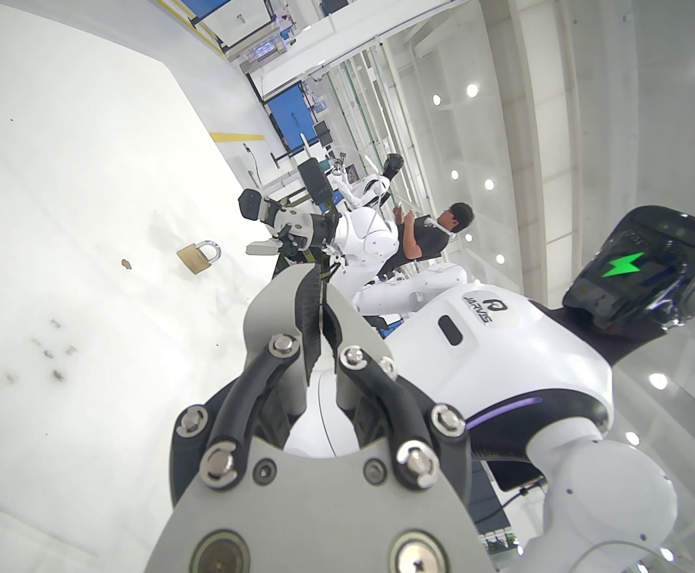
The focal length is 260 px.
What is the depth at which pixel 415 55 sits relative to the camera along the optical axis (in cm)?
453.2

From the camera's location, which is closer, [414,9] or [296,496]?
[296,496]

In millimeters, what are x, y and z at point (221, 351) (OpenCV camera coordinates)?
(-173, 100, 414)

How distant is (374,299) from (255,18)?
17.218 feet

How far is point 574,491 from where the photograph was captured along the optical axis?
10.28 inches

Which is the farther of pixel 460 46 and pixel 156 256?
pixel 460 46

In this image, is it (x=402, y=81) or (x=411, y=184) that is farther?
(x=411, y=184)

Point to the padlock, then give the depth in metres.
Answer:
[197, 256], 0.413 metres

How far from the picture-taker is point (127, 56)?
1.536 feet

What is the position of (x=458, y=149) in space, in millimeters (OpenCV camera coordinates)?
(2509, -2710, 4888)

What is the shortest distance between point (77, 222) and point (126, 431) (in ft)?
0.748

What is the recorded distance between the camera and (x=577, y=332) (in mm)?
381

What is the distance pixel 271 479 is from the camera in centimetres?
5.8

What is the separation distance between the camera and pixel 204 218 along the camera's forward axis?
0.527 metres

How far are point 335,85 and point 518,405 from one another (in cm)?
647.2

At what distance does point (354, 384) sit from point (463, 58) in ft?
18.363

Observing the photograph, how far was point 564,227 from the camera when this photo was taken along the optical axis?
3795mm

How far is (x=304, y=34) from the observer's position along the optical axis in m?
4.214
